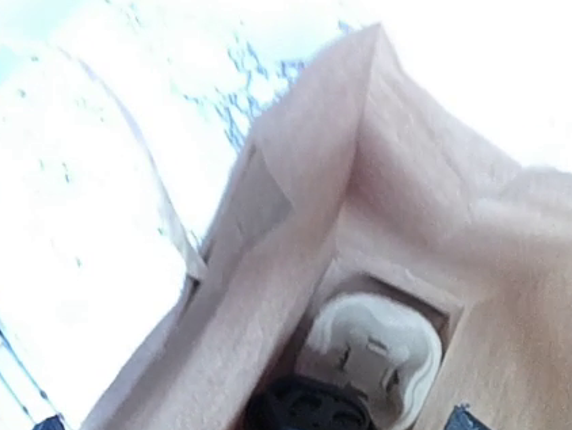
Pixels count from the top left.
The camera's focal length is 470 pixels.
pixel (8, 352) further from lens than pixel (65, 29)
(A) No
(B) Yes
A

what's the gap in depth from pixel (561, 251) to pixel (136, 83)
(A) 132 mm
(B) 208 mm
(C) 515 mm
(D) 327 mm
D

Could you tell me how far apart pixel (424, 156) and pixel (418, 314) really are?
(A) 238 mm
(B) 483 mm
A

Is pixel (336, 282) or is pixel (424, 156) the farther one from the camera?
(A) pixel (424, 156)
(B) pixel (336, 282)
B

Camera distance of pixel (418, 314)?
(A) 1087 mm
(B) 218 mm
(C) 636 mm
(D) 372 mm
D

